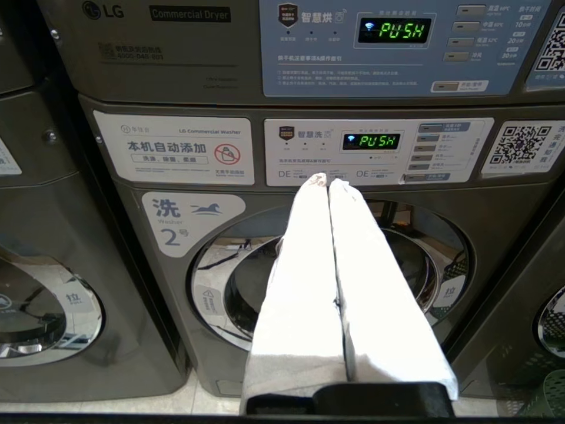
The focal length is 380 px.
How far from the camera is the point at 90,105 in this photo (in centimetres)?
45.4

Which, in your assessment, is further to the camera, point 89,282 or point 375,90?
point 89,282

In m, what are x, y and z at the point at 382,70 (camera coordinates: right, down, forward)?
(0.106, -0.149, 0.405)

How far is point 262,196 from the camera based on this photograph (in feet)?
1.767

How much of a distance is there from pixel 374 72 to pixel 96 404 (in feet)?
3.920

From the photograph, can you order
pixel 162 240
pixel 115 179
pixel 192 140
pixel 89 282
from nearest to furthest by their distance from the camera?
pixel 192 140 → pixel 115 179 → pixel 162 240 → pixel 89 282

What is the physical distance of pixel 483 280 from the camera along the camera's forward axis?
73.9 centimetres

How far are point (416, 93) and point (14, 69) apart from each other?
45.3cm

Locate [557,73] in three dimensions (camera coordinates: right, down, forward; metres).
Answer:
(0.305, -0.154, 0.420)

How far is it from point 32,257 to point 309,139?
520 mm

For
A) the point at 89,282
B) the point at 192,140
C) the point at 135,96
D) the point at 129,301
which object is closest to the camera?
the point at 135,96

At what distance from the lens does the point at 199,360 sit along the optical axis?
0.960 metres

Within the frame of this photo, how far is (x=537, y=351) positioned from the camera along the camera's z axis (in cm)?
88.8

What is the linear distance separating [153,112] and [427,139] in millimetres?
328

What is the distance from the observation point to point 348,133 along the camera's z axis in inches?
18.24

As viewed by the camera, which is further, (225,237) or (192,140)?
(225,237)

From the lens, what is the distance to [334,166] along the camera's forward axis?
499 millimetres

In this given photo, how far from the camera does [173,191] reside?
53.7 cm

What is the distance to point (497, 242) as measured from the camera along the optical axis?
0.649 m

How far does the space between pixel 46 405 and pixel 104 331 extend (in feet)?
1.667

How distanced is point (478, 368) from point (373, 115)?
859 millimetres

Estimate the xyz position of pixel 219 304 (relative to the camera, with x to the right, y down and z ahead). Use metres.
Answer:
(-0.119, 0.175, 0.737)

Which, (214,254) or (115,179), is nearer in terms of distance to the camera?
(115,179)
